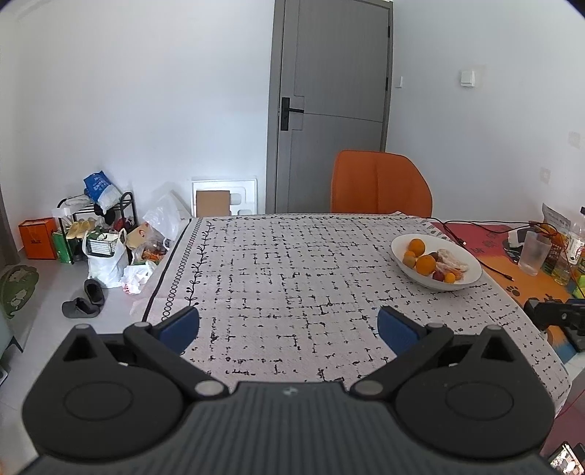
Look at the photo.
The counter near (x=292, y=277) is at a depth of 47.5 centimetres.
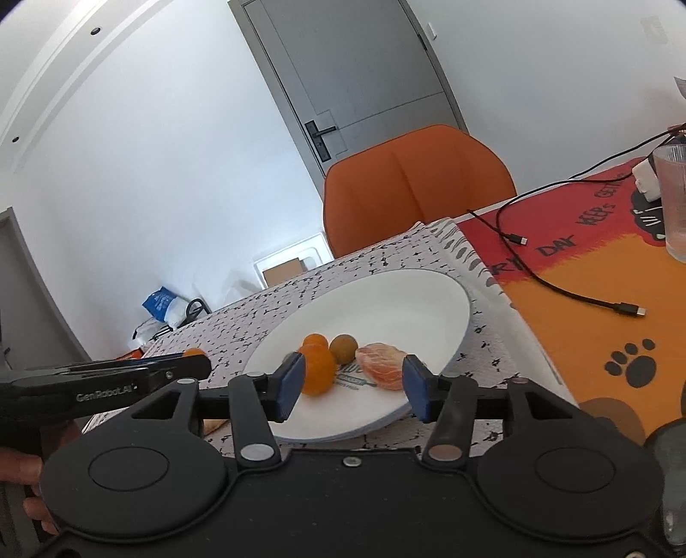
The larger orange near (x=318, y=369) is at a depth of 24.7 centimetres.
